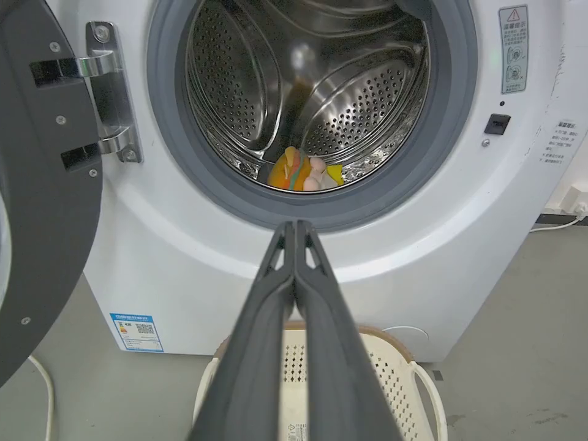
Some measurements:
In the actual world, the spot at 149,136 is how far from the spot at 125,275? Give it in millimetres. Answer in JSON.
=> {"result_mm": 216}
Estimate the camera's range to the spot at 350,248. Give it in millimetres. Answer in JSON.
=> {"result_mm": 424}
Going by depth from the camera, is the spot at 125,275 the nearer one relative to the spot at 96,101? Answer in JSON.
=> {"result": false}
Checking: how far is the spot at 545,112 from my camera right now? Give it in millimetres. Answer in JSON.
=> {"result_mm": 293}
